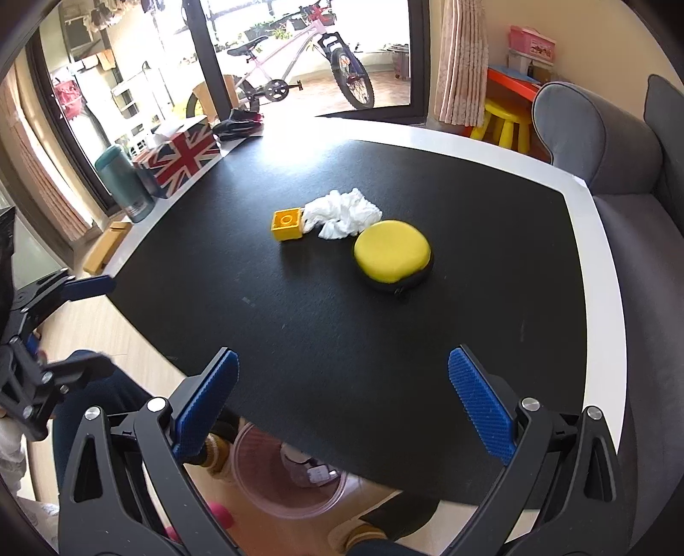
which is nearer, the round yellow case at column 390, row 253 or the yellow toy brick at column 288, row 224 the round yellow case
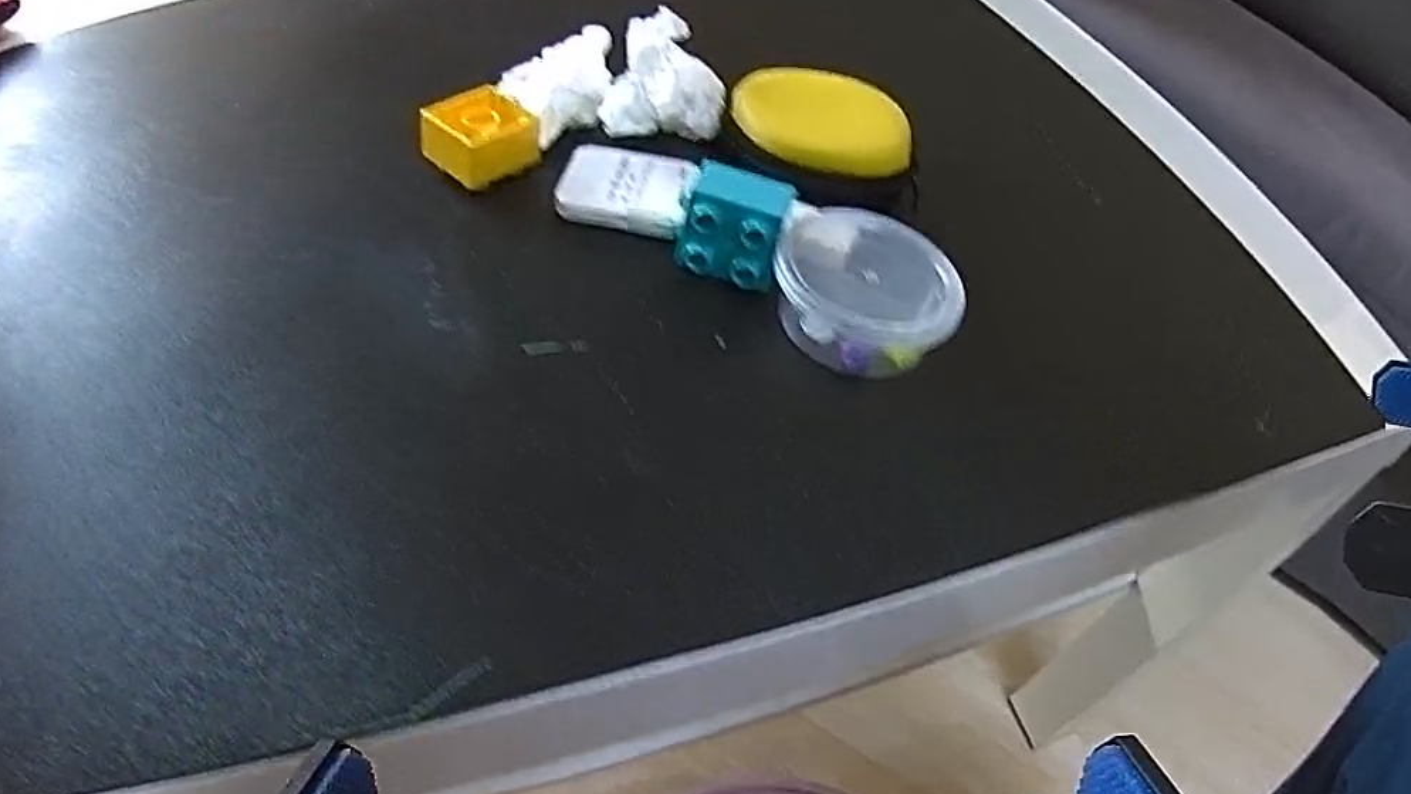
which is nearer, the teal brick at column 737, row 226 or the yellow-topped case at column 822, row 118 the teal brick
